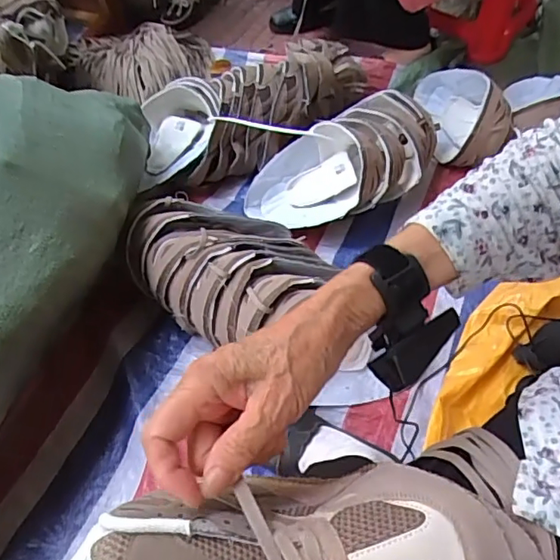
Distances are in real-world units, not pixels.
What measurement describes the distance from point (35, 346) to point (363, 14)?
3.653 feet

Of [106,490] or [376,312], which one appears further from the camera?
[106,490]

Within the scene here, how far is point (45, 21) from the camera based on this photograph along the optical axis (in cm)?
95.4

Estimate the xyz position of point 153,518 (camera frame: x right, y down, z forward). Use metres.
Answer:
(-0.069, 0.129, 0.290)

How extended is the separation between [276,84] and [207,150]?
0.205 m

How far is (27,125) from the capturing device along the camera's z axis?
0.703m

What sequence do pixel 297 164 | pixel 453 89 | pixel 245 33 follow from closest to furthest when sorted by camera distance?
pixel 297 164 < pixel 453 89 < pixel 245 33

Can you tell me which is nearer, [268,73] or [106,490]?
[106,490]

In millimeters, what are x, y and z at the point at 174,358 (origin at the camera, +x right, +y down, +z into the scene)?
(-168, 125, 853)

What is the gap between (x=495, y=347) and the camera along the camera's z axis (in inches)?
33.03

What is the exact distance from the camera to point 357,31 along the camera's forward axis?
1.372 metres

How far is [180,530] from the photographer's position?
290 millimetres

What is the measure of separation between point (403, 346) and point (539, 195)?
0.134m

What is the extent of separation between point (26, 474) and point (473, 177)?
67.5 centimetres

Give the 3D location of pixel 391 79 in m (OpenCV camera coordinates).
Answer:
(0.255, -0.459, 1.213)

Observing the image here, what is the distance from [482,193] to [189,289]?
0.515 meters

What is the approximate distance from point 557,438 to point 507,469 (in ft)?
0.145

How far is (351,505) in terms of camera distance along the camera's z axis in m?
0.312

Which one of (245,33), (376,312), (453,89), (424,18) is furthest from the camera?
(245,33)

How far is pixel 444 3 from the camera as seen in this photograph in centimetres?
139.4

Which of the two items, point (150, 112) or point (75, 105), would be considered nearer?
point (75, 105)

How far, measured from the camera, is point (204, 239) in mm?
793

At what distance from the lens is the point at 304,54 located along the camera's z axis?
1001 millimetres
